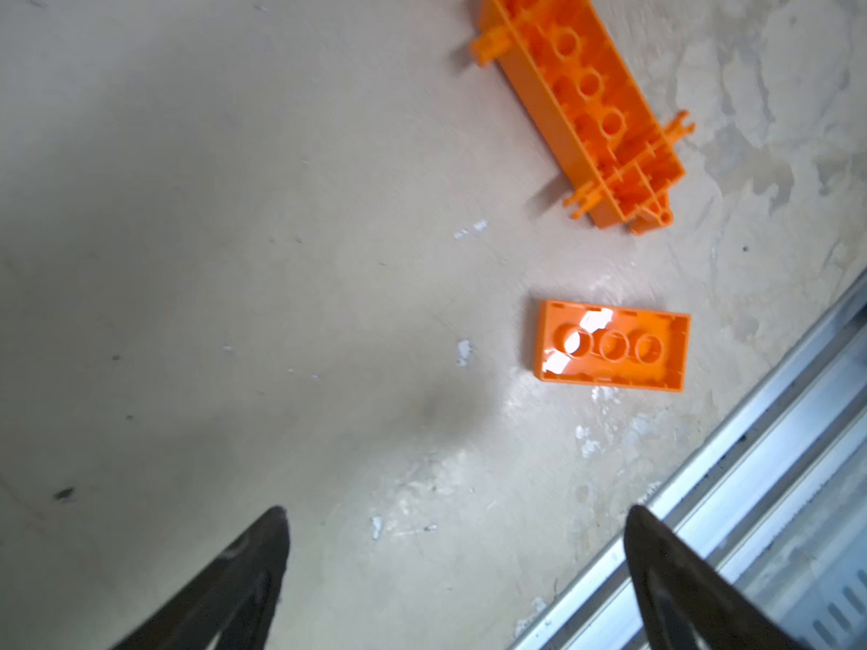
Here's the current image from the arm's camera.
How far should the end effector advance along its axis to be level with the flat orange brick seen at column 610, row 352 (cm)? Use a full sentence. In the gripper's forward direction, the gap from the tips to the flat orange brick seen at column 610, row 352 measures 7.3 cm.
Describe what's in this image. Two orange toy building bricks lie hollow side up on a scuffed grey surface next to a metal rail, with two dark gripper fingers at the bottom edge.
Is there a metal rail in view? Yes, a silvery metal rail runs diagonally across the lower right.
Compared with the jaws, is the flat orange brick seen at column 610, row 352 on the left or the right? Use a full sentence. The flat orange brick seen at column 610, row 352 is positioned to the gripper's right.
